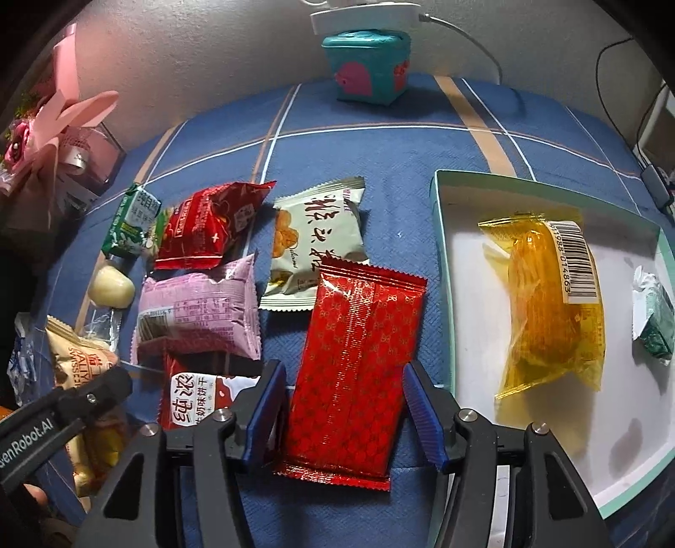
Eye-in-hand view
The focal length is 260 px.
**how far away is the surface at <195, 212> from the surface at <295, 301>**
Approximately 8.8 centimetres.

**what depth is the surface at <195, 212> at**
It's 14.0 centimetres away.

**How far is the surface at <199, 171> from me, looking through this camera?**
Close to 22.5 centimetres.

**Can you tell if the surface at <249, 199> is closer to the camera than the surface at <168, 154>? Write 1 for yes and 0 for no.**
1

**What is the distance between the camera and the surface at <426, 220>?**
It's about 16.2 centimetres away.

